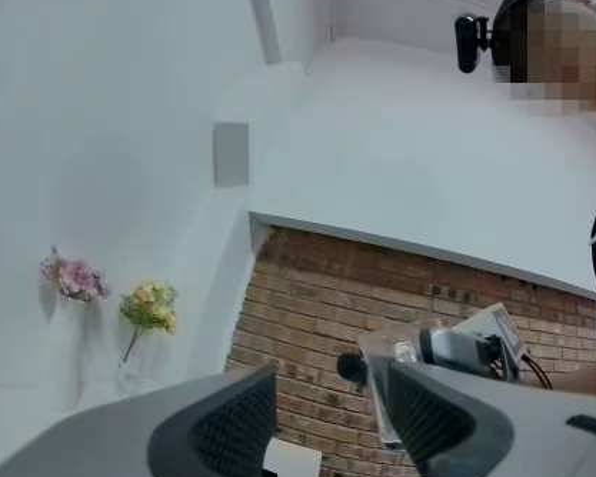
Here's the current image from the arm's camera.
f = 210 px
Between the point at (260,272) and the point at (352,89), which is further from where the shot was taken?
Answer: the point at (352,89)
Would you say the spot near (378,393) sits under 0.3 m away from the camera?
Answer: yes
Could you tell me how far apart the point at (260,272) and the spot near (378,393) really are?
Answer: 0.755 m
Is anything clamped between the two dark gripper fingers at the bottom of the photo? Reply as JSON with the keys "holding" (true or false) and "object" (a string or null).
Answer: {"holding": false, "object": null}
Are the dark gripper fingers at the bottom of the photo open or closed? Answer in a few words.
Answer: Open, with a gap between
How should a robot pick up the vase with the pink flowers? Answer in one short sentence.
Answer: Grip the vase gently around its body and keep it upright, without squeezing the flowers.
